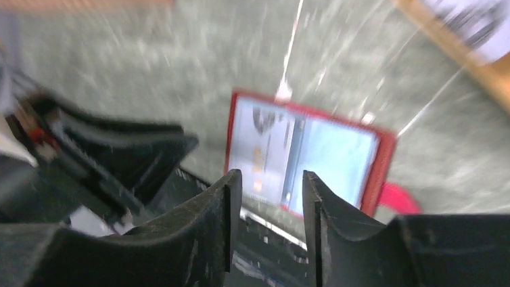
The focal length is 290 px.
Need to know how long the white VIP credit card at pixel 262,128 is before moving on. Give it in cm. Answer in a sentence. Physically, the white VIP credit card at pixel 262,128 is about 9.5 cm in length.
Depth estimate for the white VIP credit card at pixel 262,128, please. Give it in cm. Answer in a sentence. From the viewpoint of this photo, the white VIP credit card at pixel 262,128 is 27.2 cm away.
